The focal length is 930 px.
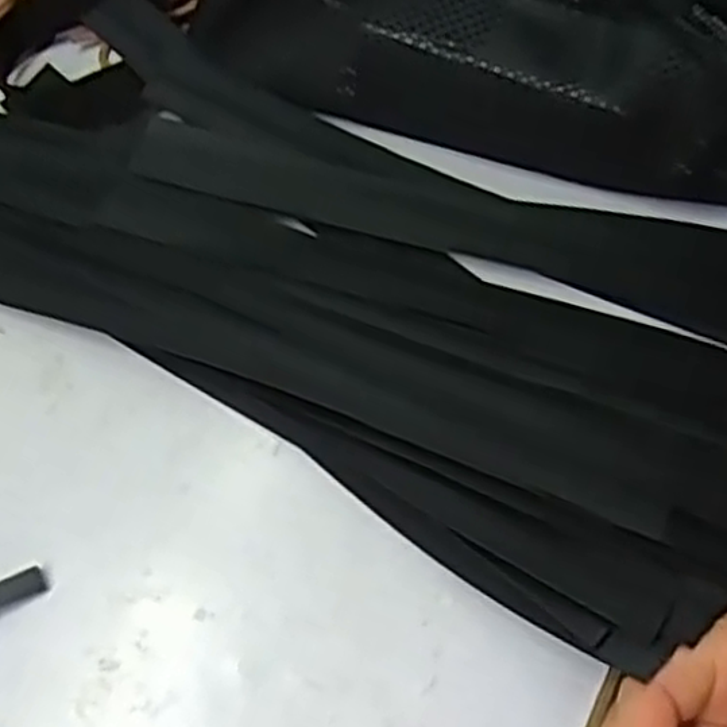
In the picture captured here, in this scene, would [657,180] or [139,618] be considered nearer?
[139,618]

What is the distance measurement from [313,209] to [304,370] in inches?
3.27

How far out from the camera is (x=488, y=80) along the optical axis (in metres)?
0.388

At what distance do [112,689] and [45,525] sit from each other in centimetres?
6.5

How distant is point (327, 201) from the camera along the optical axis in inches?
15.92

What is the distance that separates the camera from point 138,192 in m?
0.397

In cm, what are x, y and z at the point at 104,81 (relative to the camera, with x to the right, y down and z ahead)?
(-11.8, -12.9, 42.6)

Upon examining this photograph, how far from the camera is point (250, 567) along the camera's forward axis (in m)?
0.338

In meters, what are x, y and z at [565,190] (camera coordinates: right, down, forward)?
(0.092, -0.078, 0.415)

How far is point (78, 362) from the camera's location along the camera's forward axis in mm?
376

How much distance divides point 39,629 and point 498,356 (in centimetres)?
19.4

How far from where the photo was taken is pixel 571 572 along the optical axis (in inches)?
12.38

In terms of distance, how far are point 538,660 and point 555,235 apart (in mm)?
178

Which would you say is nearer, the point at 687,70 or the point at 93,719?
the point at 93,719

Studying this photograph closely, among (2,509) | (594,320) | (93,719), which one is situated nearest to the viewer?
(93,719)

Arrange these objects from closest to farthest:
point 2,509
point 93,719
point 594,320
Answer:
point 93,719
point 2,509
point 594,320

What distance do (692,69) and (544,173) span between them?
81 millimetres

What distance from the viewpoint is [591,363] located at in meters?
0.365

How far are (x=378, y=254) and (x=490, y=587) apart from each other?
14.7 cm

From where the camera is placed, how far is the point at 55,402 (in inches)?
14.50

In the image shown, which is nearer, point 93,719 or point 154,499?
point 93,719

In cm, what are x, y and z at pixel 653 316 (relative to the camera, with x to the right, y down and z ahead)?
(12.2, -2.0, 38.4)

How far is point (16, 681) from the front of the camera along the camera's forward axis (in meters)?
0.319
